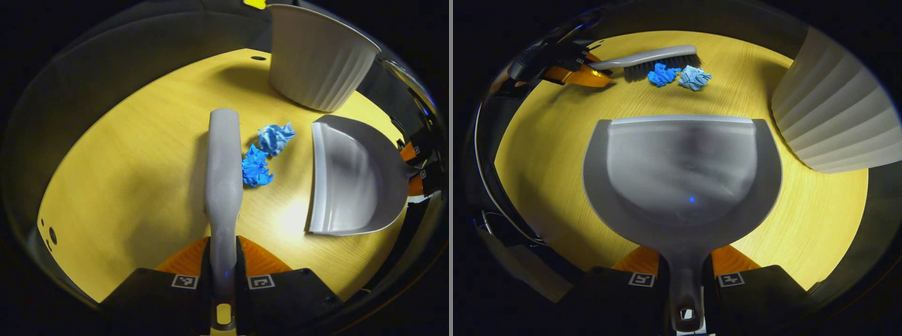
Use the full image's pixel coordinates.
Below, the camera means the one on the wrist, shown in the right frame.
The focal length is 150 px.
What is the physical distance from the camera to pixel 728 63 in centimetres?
21.7

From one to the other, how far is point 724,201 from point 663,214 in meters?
0.064

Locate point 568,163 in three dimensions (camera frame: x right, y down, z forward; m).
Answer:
(-0.171, -0.009, 0.189)

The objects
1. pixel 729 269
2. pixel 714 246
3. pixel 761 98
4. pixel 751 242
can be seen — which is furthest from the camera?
pixel 761 98

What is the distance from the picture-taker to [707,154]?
156 millimetres

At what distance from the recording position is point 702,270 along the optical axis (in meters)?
0.076

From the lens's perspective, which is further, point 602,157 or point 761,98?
point 761,98

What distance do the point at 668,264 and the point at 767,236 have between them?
0.138 m

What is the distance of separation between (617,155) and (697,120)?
99 mm

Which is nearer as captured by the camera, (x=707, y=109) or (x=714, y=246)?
(x=714, y=246)

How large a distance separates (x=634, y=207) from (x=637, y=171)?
4.3cm

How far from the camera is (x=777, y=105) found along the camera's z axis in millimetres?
153

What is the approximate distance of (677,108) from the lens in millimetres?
194

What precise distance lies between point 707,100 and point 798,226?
24.4 cm

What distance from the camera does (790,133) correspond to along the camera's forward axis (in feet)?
0.468

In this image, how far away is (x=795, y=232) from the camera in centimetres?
14.1

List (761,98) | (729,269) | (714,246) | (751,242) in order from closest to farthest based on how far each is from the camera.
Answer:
(729,269)
(714,246)
(751,242)
(761,98)

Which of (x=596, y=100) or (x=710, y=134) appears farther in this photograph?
(x=596, y=100)

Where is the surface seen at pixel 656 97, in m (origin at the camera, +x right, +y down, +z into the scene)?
(-0.032, -0.123, 0.203)

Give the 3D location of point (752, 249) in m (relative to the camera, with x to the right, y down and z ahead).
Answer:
(0.093, 0.115, 0.143)

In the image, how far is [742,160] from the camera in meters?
0.152

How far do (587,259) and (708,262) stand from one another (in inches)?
7.48

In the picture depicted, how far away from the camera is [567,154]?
19.3 cm
